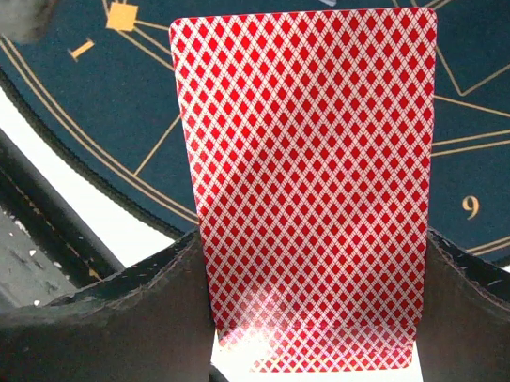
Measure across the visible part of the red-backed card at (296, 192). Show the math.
Actual size ≈ 6.1 cm
Endpoints: (195, 196), (428, 187)
Size in pixels = √((428 - 195)² + (196 - 187)²) = 233 px
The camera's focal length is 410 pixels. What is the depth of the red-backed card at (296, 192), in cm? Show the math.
Distance = focal length × actual size / size in pixels = 410 × 6.1 / 233 = 10.7 cm
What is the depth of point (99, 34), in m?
0.250
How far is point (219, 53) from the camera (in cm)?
9.6
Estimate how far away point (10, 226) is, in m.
0.276
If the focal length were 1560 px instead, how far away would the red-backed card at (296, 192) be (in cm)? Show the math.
Distance = focal length × actual size / size in pixels = 1560 × 6.1 / 233 = 40.8 cm
